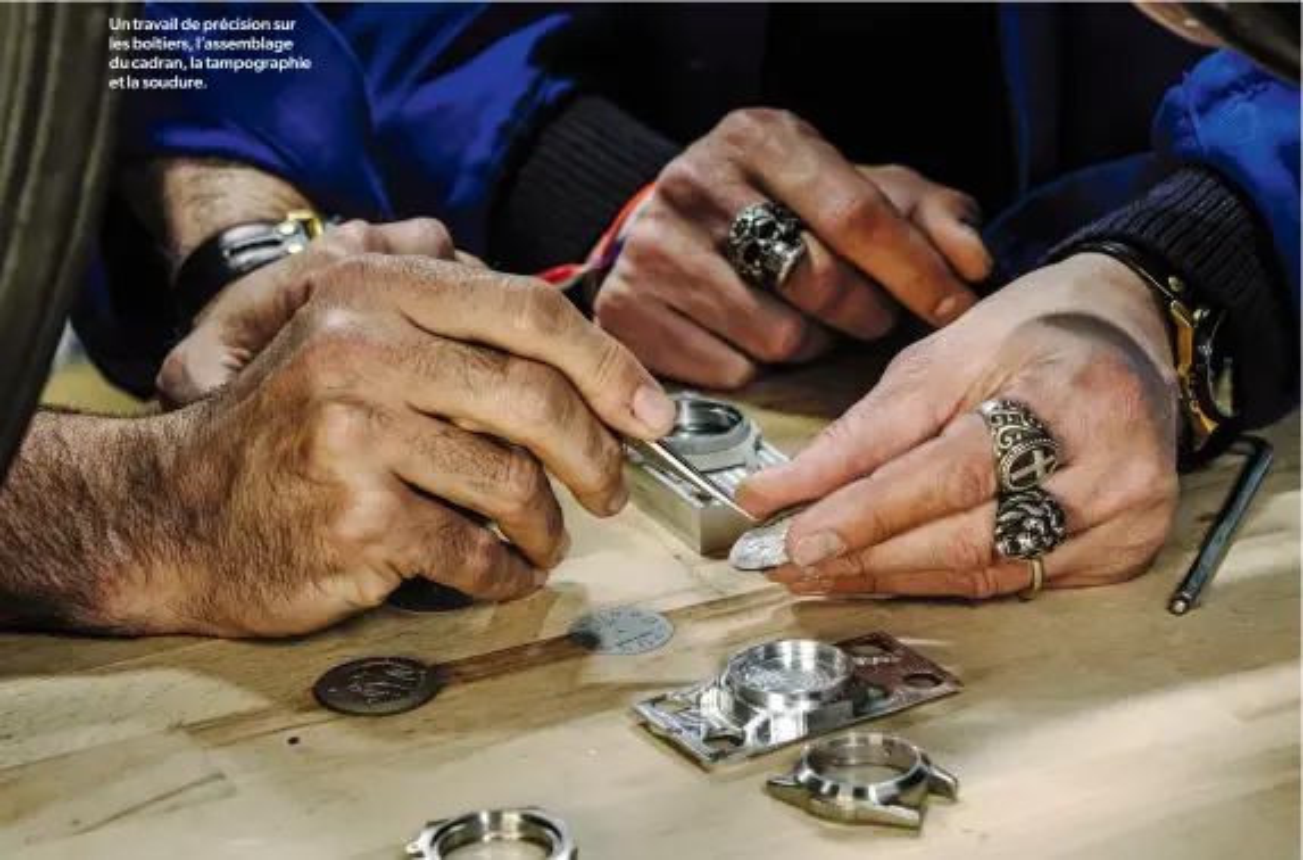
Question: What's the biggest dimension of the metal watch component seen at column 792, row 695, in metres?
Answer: 0.08

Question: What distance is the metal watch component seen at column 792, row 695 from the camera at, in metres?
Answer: 0.74

